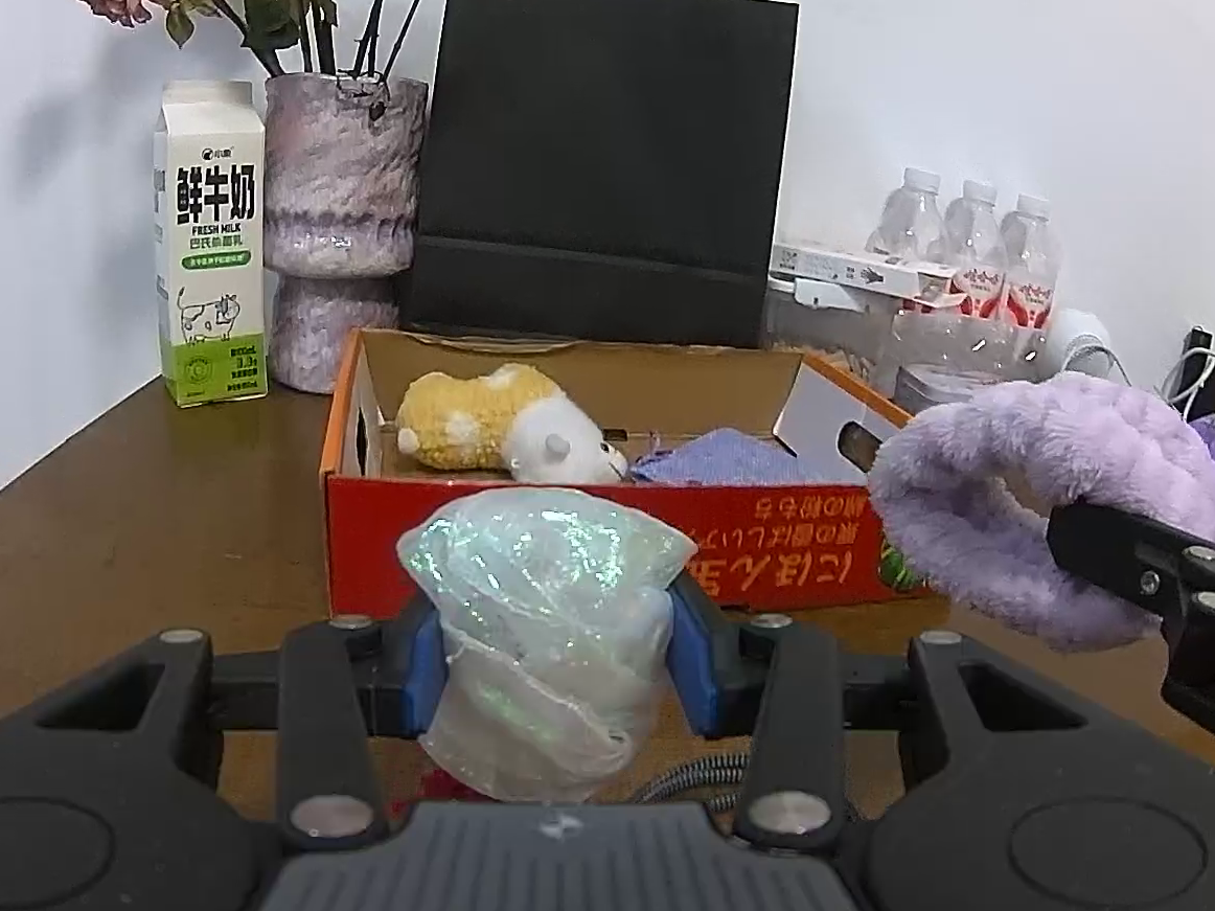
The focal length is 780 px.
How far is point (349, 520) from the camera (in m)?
0.292
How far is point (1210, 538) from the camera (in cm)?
13.0
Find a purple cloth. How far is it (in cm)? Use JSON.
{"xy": [1080, 437], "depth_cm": 14.5}
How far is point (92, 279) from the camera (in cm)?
66.0
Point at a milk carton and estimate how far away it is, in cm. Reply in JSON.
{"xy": [209, 140], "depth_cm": 47.2}
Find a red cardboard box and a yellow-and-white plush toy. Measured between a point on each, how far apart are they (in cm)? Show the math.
Red cardboard box: pixel (807, 546), depth ≈ 34.0 cm
Yellow-and-white plush toy: pixel (511, 418), depth ≈ 45.1 cm
Gap in the image plane ≈ 15.2 cm
Depth gap = 45.1 - 34.0 = 11.1 cm
Distance = √(gap in the image plane² + depth gap²) = √(15.2² + 11.1²) = 18.8 cm
